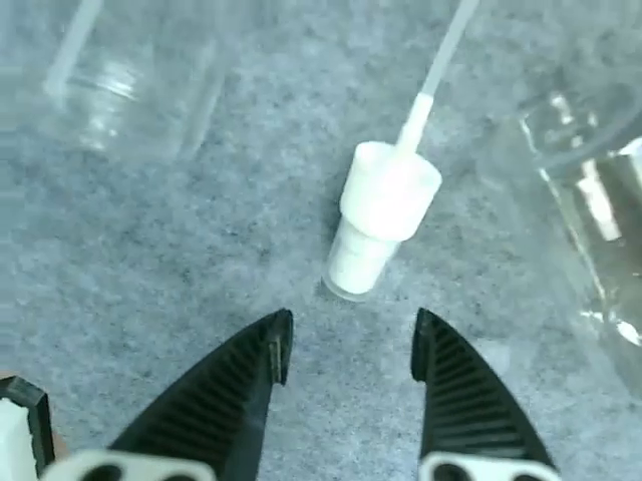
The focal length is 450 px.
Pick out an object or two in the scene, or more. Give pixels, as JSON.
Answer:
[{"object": "clear bottle", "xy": [131, 90]}]

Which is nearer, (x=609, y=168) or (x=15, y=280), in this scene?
(x=609, y=168)

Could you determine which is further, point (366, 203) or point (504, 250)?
point (504, 250)

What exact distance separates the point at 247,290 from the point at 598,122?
11.2 centimetres

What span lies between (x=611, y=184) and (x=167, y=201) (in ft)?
0.417

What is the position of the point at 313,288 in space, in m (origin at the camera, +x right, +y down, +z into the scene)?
(-0.006, 0.015, 0.146)

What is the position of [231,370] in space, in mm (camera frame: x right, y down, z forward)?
(-23, 29, 103)

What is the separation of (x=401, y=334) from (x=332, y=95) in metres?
0.083

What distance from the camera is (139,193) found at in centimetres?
13.2

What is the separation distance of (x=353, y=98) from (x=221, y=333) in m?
0.091

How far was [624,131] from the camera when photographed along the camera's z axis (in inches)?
4.73

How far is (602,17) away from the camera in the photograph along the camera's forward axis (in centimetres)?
10.8

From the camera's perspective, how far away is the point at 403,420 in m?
0.175

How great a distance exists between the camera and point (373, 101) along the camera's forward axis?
0.387ft

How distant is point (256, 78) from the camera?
116 mm

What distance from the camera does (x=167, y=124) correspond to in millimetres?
122

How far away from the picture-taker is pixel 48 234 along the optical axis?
139 millimetres
